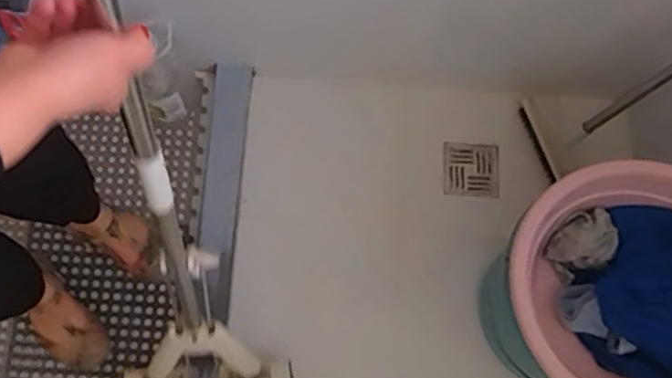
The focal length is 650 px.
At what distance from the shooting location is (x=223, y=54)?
1264 millimetres

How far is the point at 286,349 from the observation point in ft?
3.789

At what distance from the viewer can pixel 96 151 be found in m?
0.816

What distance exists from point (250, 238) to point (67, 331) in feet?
1.161

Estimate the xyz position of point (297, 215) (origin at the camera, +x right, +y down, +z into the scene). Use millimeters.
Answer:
(-77, 50, 1238)

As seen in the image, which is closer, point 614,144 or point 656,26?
point 656,26

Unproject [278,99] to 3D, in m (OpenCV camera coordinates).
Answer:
(-0.115, -0.178, 1.276)

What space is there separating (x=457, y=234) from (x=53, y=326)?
74.0 cm

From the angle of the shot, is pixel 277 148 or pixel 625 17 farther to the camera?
pixel 277 148

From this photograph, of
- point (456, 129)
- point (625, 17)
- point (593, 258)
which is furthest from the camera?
point (456, 129)

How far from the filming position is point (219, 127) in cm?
124.7

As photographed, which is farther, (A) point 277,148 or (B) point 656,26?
(A) point 277,148

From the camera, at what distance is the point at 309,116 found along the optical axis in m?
1.283

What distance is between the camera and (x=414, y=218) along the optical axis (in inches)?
50.08

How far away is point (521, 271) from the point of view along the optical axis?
0.927 metres

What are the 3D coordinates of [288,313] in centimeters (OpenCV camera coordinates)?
(-8.7, 22.0, 117.8)

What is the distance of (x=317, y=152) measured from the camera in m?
1.276

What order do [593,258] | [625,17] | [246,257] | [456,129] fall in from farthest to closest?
[456,129]
[246,257]
[625,17]
[593,258]

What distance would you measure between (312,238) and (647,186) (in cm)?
55.0

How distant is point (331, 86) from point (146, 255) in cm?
49.5

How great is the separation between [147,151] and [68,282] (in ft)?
2.317

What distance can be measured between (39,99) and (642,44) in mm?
1003

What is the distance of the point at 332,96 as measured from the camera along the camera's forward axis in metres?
1.300
